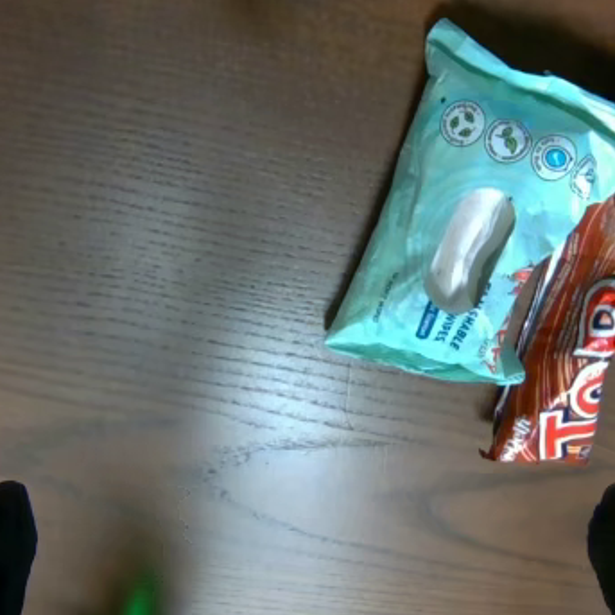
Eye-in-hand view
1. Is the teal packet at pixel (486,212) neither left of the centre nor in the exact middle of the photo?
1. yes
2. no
1. yes
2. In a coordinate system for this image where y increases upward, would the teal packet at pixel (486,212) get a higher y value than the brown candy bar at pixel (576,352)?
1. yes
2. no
1. yes
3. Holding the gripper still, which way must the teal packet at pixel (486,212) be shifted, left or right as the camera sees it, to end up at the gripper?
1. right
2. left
2. left
